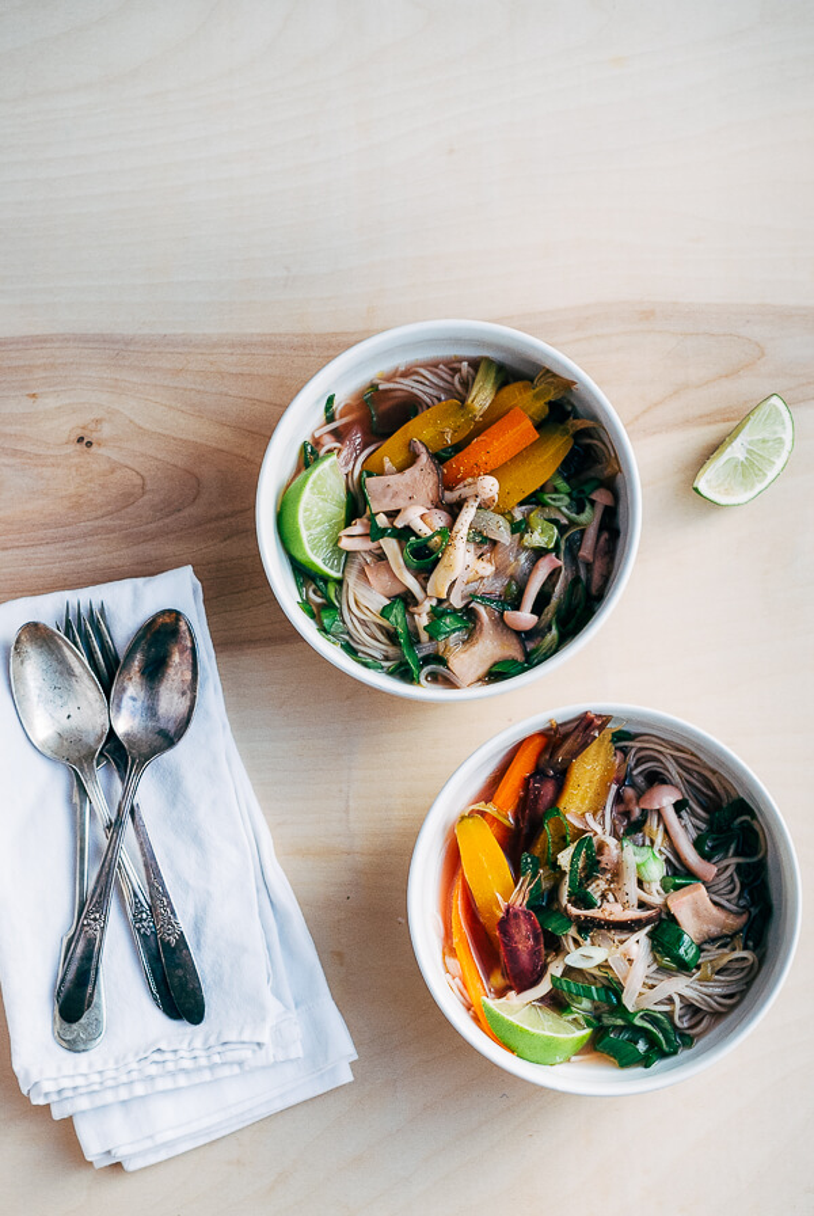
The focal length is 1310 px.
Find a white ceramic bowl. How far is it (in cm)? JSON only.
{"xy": [603, 1071], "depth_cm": 54.8}
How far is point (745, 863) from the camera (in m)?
0.57
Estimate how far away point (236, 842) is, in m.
0.59
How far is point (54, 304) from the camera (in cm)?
61.3
